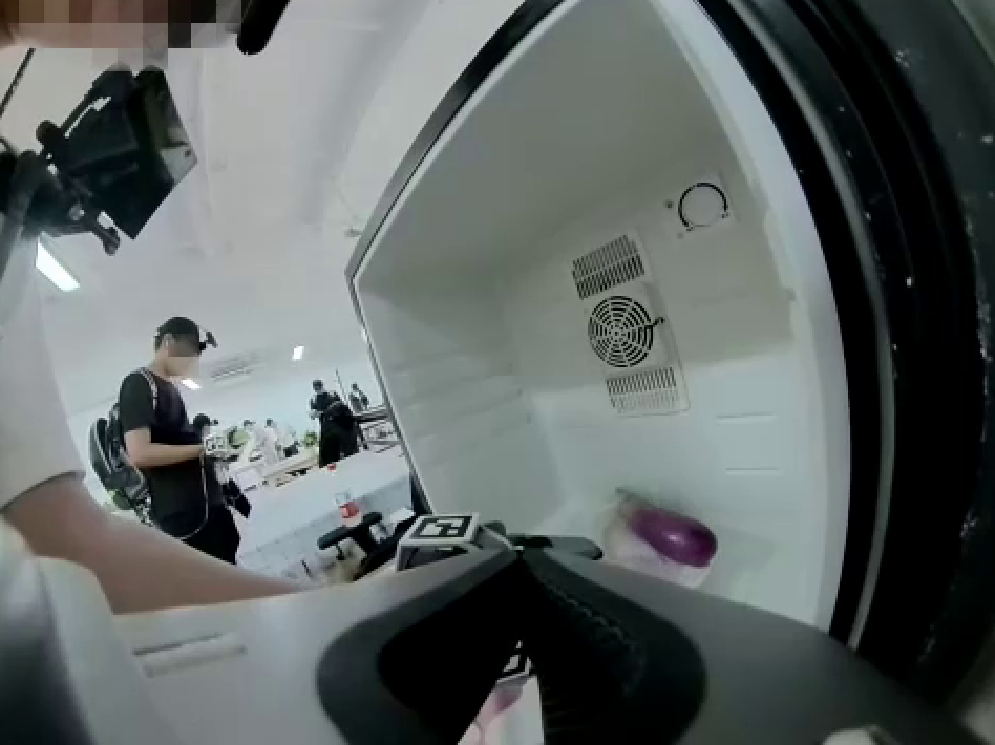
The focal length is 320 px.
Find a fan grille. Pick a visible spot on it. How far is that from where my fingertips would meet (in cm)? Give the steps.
Where the fingertips would meet: pixel (507, 552), depth: about 10.7 cm
Fan grille: pixel (620, 322), depth: about 35.0 cm
Ahead = object depth - fingertip depth = 35.0 - 10.7 = 24.3 cm
Right of the fingertips: about 11.4 cm
Down from the fingertips: about -14.6 cm
Total distance = sqrt(ahead^2 + right^2 + down^2) = sqrt(24.3^2 + 11.4^2 + (-14.6)^2) = 30.6 cm
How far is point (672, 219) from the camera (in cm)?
27.0
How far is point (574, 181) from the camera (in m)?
0.239
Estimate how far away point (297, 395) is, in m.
4.066
